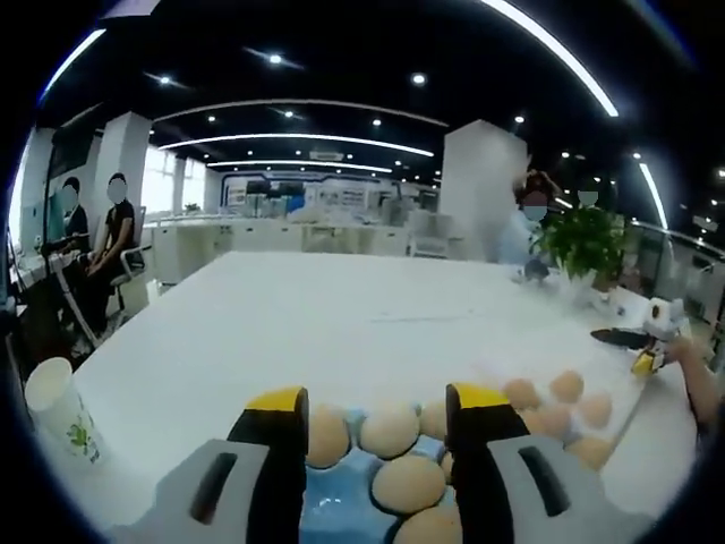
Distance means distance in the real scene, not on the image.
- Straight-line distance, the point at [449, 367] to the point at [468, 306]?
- Around 26.2 centimeters
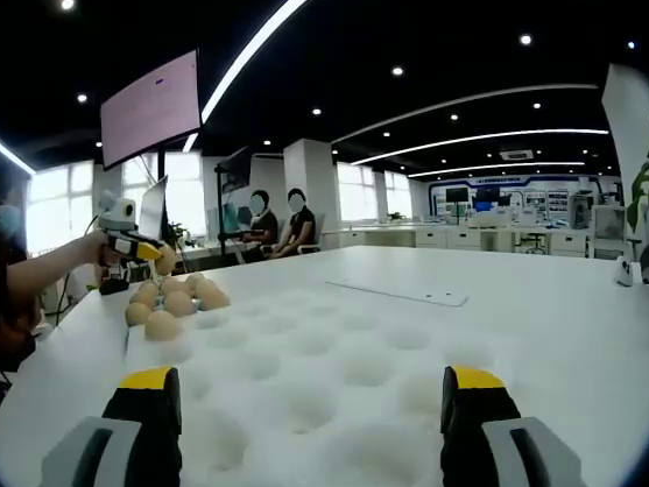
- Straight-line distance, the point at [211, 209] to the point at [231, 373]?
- Around 495.9 centimeters
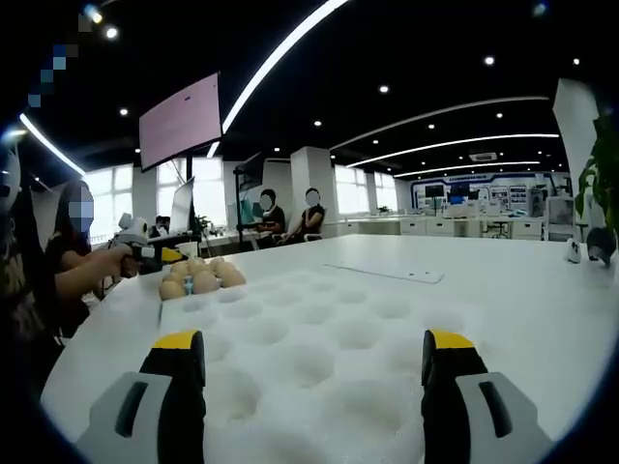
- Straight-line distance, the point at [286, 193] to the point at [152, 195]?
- Around 353.7 centimeters
